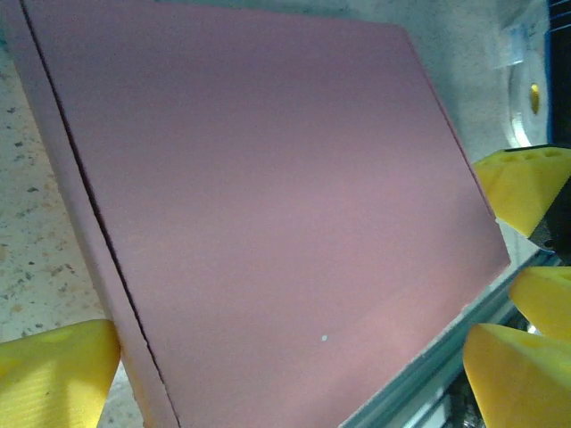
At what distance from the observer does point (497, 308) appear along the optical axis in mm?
412

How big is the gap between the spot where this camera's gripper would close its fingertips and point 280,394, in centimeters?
2.3

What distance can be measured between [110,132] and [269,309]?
0.07 m

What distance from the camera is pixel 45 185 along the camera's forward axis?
12.2cm

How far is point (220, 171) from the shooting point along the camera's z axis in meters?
0.12

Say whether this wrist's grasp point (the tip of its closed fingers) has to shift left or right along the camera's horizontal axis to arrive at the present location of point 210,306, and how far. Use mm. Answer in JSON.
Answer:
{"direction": "left", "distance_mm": 23}

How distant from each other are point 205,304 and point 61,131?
62mm

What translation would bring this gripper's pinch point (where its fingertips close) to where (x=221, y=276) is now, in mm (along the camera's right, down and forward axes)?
(-20, -15, 11)

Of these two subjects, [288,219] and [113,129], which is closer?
[113,129]

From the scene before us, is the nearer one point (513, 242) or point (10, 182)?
point (10, 182)

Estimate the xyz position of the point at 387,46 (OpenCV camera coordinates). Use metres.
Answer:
(0.058, -0.095, 0.196)

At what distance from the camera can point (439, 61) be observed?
30.2cm

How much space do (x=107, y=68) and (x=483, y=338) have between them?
0.13m

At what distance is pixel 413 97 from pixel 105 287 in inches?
7.11

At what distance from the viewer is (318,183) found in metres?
0.14

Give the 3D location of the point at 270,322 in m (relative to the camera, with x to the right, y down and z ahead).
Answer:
(-0.005, 0.034, 0.109)

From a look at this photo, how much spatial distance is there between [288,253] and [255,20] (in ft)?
0.34

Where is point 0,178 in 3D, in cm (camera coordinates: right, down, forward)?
(-9.5, -1.2, 11.5)

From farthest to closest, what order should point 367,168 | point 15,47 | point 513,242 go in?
1. point 513,242
2. point 367,168
3. point 15,47

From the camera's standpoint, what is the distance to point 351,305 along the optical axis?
0.423 ft

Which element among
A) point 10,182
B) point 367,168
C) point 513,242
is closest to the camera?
point 10,182

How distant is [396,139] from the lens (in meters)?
0.17

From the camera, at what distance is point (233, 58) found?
13.5 cm

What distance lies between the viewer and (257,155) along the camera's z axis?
0.412 ft

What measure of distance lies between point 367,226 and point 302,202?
0.03 metres

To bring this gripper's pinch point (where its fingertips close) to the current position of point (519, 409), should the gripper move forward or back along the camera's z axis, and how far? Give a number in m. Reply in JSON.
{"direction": "back", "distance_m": 0.021}

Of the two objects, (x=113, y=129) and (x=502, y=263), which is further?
(x=502, y=263)
